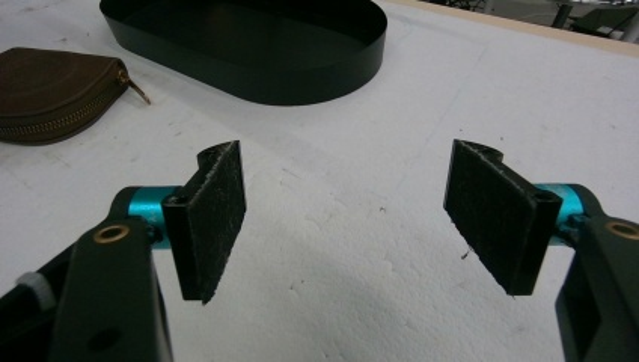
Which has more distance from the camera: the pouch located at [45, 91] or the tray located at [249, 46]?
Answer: the tray
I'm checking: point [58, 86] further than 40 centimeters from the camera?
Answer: no
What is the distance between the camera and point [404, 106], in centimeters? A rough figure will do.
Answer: ~24 centimeters
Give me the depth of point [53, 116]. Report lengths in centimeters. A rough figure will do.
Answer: ~21 centimeters
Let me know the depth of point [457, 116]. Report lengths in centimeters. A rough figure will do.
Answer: ~23 centimeters
